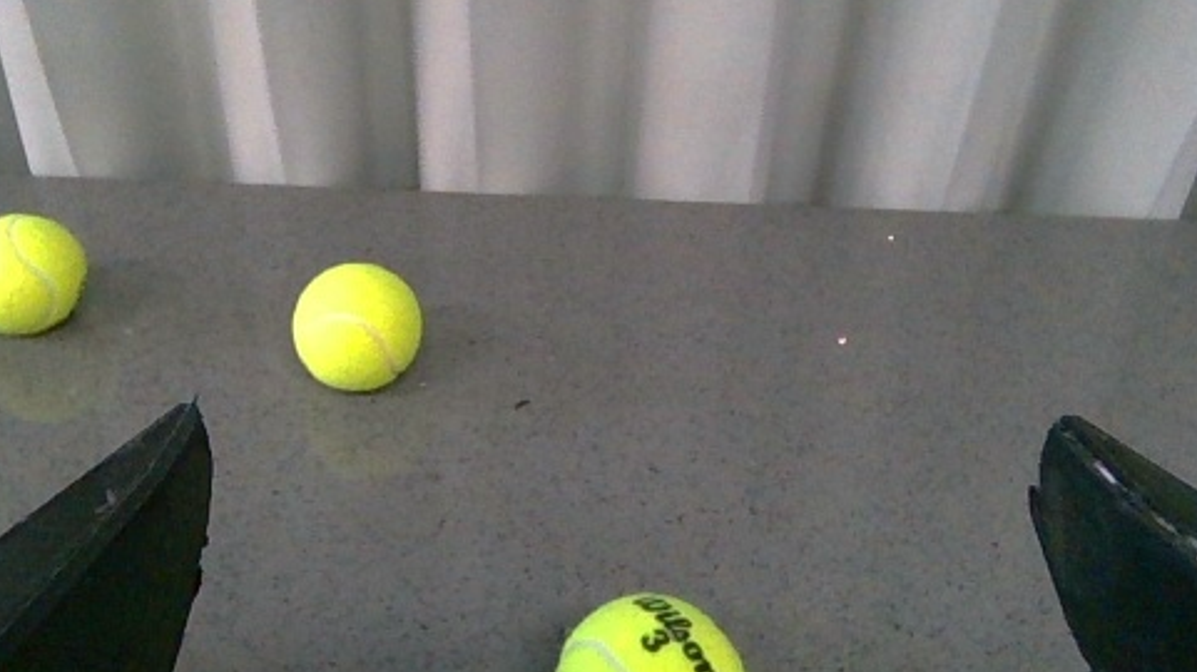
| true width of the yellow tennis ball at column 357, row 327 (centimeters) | 6.5 |
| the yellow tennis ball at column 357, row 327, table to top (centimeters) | 6.2 |
